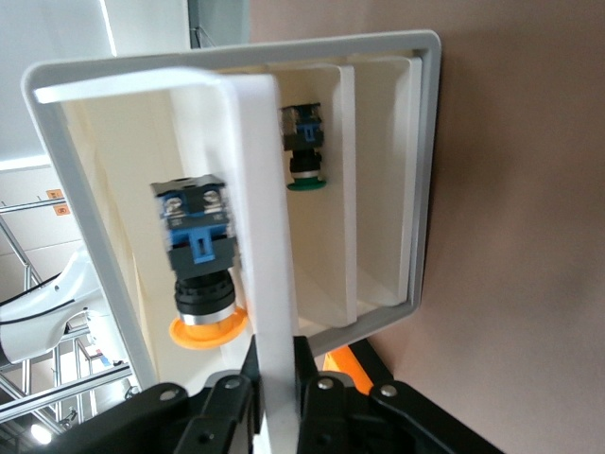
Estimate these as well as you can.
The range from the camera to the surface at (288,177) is 37.4 cm.
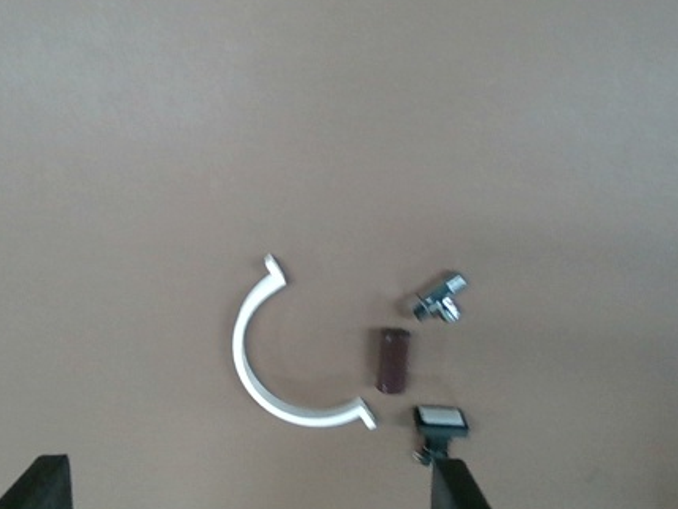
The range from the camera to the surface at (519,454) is 65.6 cm.
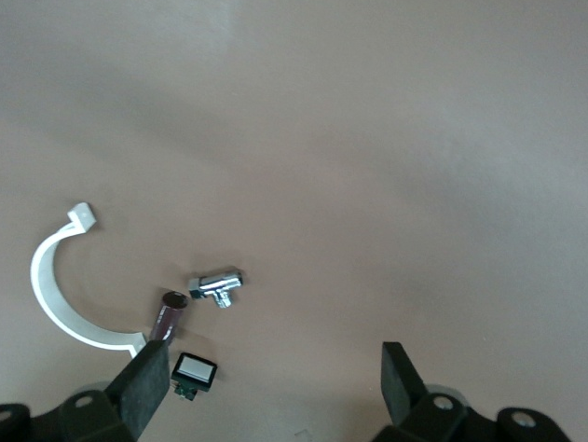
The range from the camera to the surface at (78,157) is 37.3 cm.
